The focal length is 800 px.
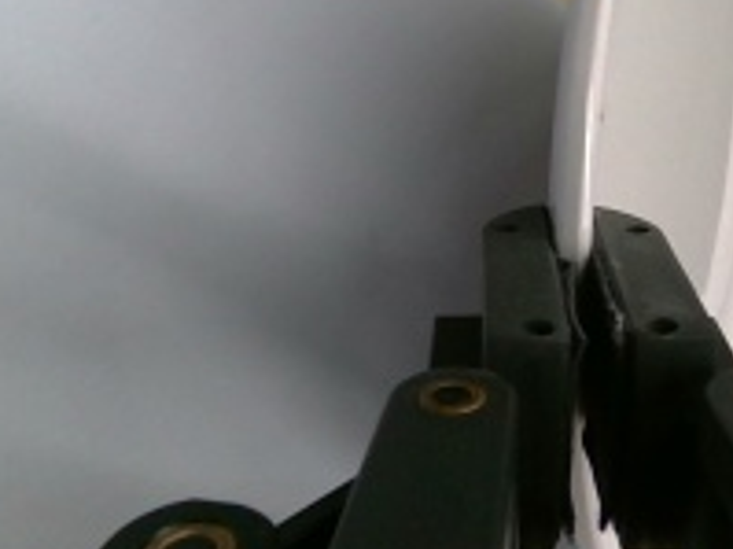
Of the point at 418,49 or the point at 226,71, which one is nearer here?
the point at 226,71

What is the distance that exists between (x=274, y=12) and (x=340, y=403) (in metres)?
0.069

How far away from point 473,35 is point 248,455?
0.365 ft

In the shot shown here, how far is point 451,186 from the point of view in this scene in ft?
0.543

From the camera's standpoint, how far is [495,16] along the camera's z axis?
0.192 meters

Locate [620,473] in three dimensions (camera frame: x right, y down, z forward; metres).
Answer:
(0.028, 0.022, 0.084)

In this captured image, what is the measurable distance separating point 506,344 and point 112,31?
0.261 feet

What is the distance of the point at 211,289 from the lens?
0.124 meters

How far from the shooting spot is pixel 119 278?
0.116 metres

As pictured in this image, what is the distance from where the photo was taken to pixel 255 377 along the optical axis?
0.125 m

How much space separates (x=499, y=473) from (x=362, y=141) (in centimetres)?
9.7

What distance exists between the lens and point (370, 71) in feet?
0.516

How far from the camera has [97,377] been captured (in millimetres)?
111

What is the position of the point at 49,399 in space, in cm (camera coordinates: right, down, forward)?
(-3.8, 1.5, 10.7)

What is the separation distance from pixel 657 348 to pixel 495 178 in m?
0.103

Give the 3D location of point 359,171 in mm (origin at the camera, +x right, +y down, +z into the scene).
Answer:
(-1, -19, 148)

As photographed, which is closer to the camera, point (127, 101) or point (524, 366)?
point (524, 366)

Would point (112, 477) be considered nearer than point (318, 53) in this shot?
Yes

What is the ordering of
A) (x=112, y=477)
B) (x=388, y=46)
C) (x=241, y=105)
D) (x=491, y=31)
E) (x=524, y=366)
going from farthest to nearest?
(x=491, y=31) > (x=388, y=46) > (x=241, y=105) > (x=112, y=477) > (x=524, y=366)

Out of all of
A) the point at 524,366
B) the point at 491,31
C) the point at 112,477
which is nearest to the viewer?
the point at 524,366

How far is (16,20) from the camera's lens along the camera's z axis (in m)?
0.119

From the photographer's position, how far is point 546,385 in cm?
8.2

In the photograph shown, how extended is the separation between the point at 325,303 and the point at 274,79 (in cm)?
3.9
